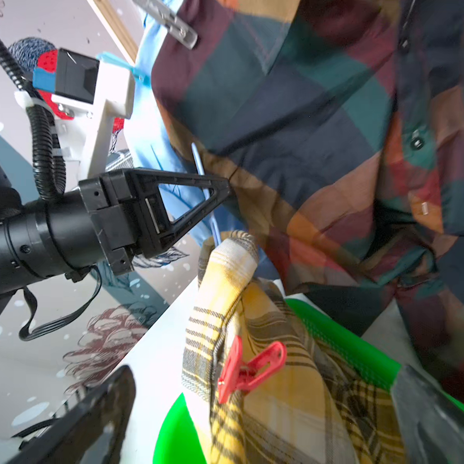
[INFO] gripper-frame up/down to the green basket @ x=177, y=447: Down by 11.7 inches.
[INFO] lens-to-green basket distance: 13.3 inches.
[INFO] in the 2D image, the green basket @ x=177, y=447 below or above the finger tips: Below.
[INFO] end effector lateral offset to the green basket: Left by 4.4 inches.
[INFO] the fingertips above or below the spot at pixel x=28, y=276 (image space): Below.
